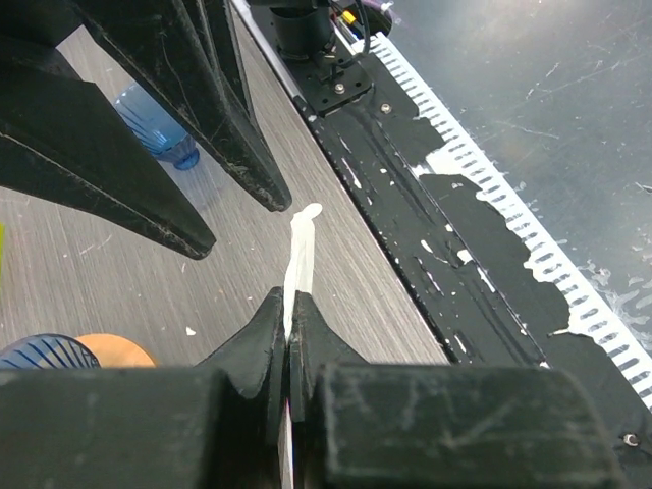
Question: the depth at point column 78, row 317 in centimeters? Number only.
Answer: 41.6

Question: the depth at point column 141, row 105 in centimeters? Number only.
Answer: 42.2

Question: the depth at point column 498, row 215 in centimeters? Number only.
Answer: 40.6

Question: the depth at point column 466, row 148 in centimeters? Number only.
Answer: 43.8

